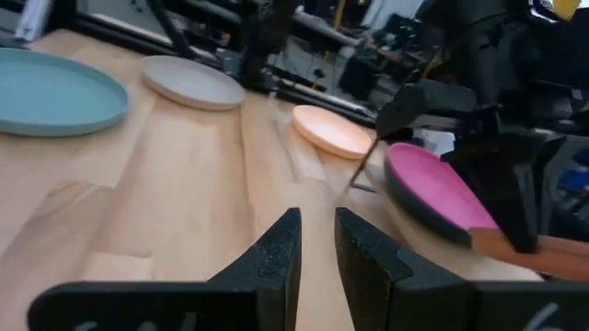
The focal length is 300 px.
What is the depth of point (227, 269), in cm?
6.3
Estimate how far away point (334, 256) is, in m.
0.333
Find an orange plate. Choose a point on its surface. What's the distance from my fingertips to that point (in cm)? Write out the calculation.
Where the fingertips would meet: pixel (322, 218), depth ≈ 10.9 cm
Orange plate: pixel (338, 134), depth ≈ 65.3 cm
Ahead = object depth − fingertip depth = 65.3 − 10.9 = 54.4 cm
Right of the fingertips ≈ 8.7 cm
Down from the fingertips ≈ -9.1 cm
Total distance = √(ahead² + right² + down²) = √(54.4² + 8.7² + (-9.1)²) = 55.8 cm
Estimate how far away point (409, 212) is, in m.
0.383
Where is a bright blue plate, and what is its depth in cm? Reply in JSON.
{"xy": [64, 100], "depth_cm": 36.6}
